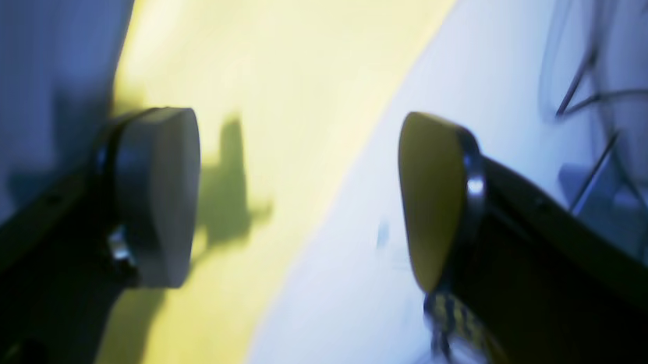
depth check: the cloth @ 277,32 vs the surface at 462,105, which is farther the surface at 462,105
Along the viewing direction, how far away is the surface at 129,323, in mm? 296 millimetres
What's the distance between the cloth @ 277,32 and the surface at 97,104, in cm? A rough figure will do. 12 centimetres
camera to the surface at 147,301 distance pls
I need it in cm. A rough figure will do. 30 centimetres
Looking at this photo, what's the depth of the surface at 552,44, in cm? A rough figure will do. 51 centimetres
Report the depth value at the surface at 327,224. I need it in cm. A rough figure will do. 39 centimetres
